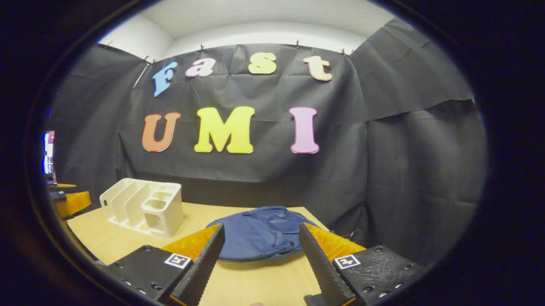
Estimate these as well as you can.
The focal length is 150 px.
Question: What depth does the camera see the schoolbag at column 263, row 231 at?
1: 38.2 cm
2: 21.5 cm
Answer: 1

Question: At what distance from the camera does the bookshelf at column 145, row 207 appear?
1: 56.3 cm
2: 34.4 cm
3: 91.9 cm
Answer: 2

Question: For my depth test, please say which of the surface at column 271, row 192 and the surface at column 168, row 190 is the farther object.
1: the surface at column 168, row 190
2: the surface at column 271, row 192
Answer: 2

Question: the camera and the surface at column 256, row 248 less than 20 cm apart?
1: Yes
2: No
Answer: 2

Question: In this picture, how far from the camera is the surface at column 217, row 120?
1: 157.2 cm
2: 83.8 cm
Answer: 2

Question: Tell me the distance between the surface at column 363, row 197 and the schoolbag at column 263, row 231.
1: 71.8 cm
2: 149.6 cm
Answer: 1

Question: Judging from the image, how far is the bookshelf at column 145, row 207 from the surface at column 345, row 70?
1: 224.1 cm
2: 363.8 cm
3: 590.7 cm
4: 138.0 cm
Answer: 4

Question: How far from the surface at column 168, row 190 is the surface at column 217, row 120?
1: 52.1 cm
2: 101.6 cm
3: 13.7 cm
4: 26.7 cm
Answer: 1

